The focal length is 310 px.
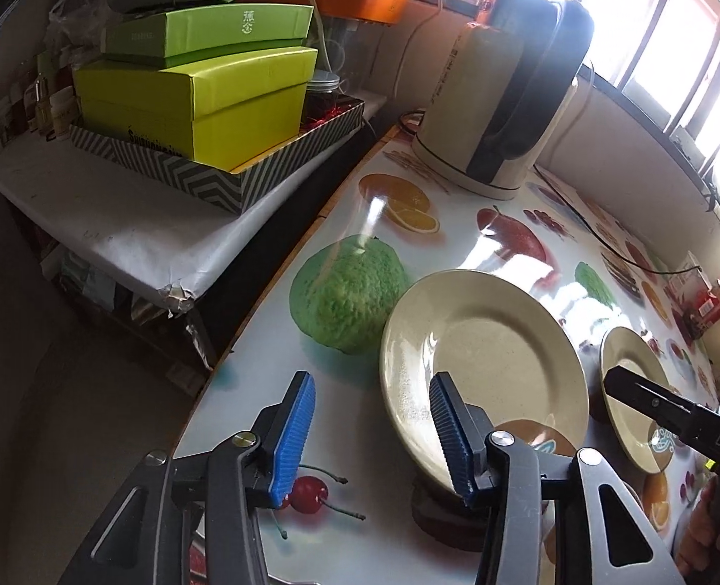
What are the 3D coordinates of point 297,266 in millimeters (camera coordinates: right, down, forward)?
(-40, -17, 193)

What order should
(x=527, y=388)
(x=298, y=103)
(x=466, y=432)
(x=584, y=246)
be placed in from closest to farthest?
(x=466, y=432) → (x=527, y=388) → (x=298, y=103) → (x=584, y=246)

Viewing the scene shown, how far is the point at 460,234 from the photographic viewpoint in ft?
0.828

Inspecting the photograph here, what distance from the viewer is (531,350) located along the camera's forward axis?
0.183 m

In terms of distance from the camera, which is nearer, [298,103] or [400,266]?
[400,266]

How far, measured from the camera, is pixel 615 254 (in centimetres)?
35.1

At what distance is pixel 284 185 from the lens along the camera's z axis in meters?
0.249

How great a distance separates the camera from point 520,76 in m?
0.193

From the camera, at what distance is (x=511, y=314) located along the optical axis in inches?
7.58

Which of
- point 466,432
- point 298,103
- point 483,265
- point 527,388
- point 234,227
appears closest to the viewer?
point 466,432

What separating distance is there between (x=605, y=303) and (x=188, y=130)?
42.3cm

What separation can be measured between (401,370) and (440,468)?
0.052 m

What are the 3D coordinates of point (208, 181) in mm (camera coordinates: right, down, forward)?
(-111, -81, 195)

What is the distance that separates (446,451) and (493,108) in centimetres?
28.4

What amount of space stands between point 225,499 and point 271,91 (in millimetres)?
277

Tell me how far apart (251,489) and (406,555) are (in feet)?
0.333

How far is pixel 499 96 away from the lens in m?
0.220

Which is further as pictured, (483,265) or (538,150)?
(538,150)

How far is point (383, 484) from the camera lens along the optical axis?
5.04 inches

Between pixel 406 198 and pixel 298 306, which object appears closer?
pixel 298 306

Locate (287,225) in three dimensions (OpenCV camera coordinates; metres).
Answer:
(-0.060, -0.055, 0.245)

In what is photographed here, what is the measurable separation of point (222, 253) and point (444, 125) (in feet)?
0.824

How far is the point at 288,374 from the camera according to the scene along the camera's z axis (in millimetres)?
151
